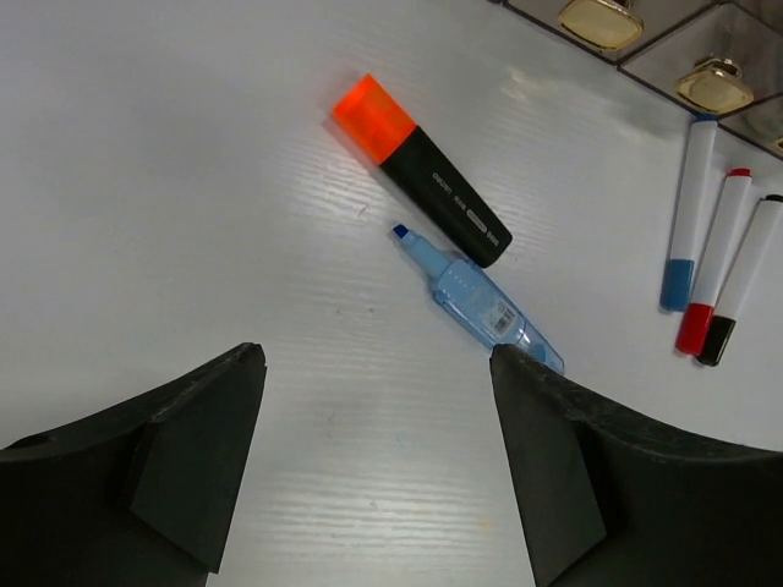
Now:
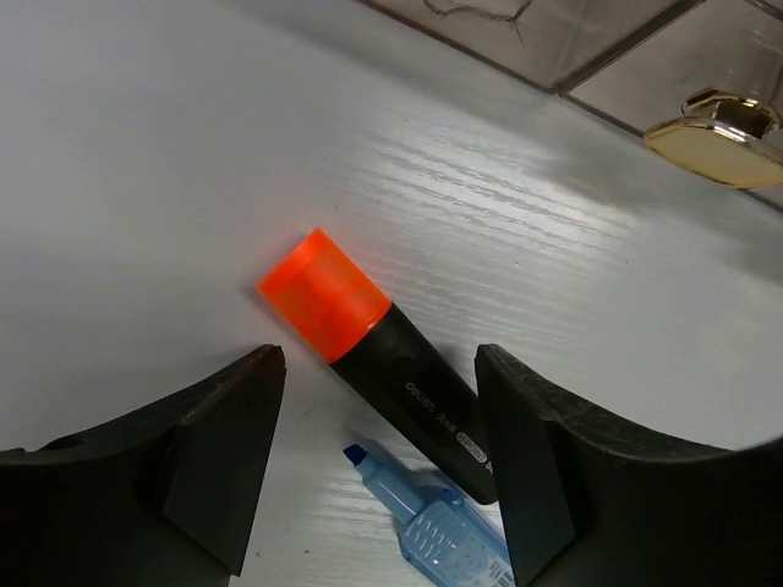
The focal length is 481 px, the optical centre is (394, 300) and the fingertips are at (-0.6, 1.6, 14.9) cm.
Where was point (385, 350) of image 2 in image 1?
[415, 154]
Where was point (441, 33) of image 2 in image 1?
out of view
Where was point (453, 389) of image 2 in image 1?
[461, 182]
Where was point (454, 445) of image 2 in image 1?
[466, 220]
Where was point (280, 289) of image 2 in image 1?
[347, 112]
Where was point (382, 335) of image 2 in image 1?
[412, 145]
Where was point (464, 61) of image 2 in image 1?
out of view
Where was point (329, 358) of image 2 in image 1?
[380, 159]
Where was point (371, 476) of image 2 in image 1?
[412, 244]
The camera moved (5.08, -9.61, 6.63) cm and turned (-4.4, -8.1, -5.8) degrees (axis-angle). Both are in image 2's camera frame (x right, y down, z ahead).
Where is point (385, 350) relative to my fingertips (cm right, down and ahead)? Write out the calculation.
Match in image 1: (415, 154)
Lens distortion: small
With the camera's turn undone = (415, 154) rotated by (4.4, 8.1, 5.8) degrees = (503, 116)
Parallax in y = 116 - 350 = -234 px
Pixels from centre = 116 - 300 = -184 px
Depth = (focal length * move down - pixels from centre * move ahead) / parallax = (481 * (-9.61) - (-184) * 6.63) / (-234) = (-4622.41 - (-1219.92)) / (-234) = -3402.49 / (-234) = 14.5 cm
Right of the camera = (x - centre x) * depth / focal length = (385 - 394) * 14.5 / 481 = -0.3 cm
Down from the camera = (y - centre y) * depth / focal length = (350 - 300) * 14.5 / 481 = 1.5 cm
From the fingertips = (right, down, depth) - fingertips = (-0.3, 1.5, 14.5) - (-0.6, 1.6, 14.9) = (0.3, -0.1, -0.4) cm
Between the fingers? yes
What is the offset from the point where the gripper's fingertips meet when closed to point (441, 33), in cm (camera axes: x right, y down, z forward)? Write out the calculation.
Match in image 1: out of view, so can't triangulate
Depth ~ 14.8 cm
Right of the camera = (x - centre x) * depth / focal length = (441 - 394) * 14.8 / 481 = 1.4 cm
Down from the camera = (y - centre y) * depth / focal length = (33 - 300) * 14.8 / 481 = -8.2 cm
From the fingertips = (right, down, depth) - fingertips = (1.4, -8.2, 14.8) - (-0.6, 1.6, 14.9) = (2.0, -9.8, -0.1) cm
Between the fingers? no
